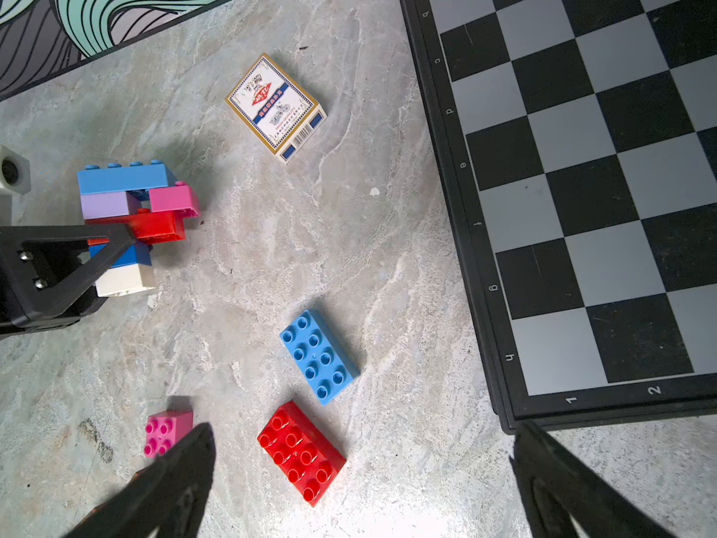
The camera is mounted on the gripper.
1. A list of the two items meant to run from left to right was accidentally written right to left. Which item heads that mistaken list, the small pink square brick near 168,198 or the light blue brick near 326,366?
the light blue brick
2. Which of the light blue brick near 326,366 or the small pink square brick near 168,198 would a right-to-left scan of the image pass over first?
the light blue brick
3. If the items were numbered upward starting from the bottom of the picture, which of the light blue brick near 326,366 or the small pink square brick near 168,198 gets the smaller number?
the light blue brick
